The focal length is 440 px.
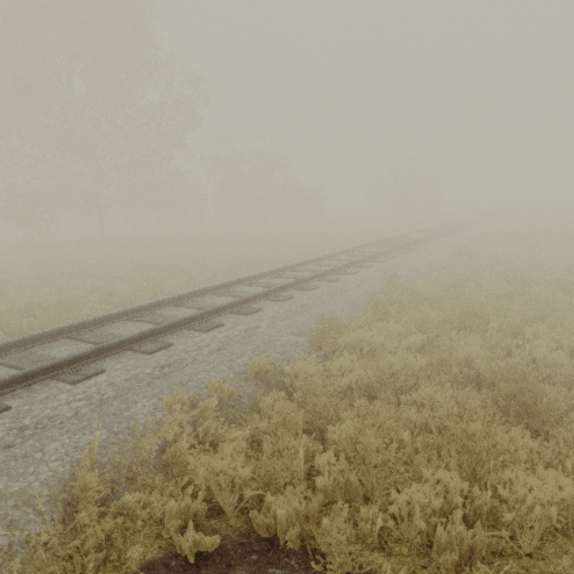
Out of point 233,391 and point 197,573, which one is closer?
point 197,573

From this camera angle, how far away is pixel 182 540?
335 cm

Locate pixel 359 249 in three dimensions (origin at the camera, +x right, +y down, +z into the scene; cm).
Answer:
(301, -144, 1792)

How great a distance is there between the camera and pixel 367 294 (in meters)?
10.9

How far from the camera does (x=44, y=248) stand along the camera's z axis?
25826 millimetres

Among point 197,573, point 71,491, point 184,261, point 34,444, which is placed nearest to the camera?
point 197,573

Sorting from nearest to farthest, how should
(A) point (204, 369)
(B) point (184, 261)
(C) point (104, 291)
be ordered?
(A) point (204, 369), (C) point (104, 291), (B) point (184, 261)

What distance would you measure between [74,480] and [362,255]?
13684mm

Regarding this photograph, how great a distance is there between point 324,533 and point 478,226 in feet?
93.9

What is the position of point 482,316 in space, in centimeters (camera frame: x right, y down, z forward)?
(417, 64, 900)

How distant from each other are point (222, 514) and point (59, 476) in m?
1.56

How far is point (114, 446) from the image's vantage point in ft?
14.8

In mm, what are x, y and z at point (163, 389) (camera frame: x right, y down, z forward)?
(-1614, 1381, 5745)

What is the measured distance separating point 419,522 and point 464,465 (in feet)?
3.32

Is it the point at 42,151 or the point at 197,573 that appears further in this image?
the point at 42,151

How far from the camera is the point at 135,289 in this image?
12.8 m

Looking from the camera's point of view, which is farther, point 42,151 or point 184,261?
point 42,151

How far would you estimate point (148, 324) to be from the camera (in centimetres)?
841

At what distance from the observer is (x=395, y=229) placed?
27984 millimetres

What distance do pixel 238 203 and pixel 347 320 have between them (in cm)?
3087

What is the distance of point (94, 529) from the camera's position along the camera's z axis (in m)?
3.35

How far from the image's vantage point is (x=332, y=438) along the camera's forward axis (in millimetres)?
4656
